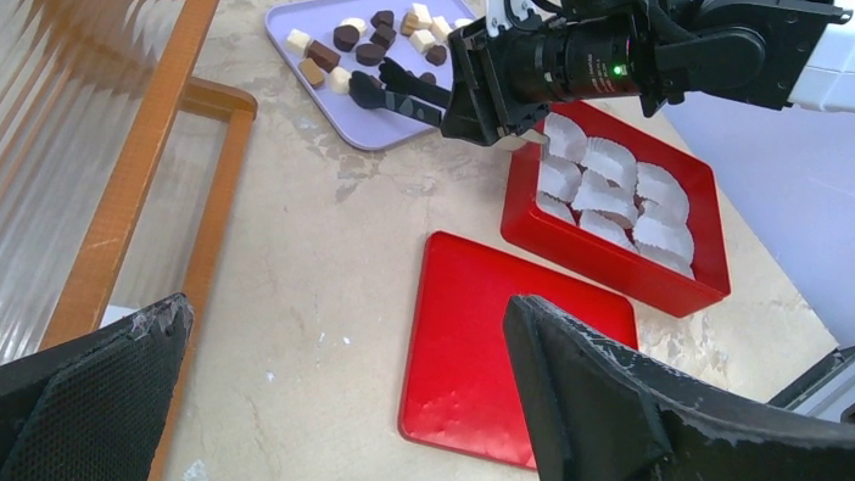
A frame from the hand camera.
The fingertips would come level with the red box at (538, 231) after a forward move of 27.1 centimetres.
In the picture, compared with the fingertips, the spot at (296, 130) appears higher.
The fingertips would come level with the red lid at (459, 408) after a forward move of 10.1 centimetres.
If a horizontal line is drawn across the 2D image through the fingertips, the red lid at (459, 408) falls below it.
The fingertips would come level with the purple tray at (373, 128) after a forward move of 38.2 centimetres.
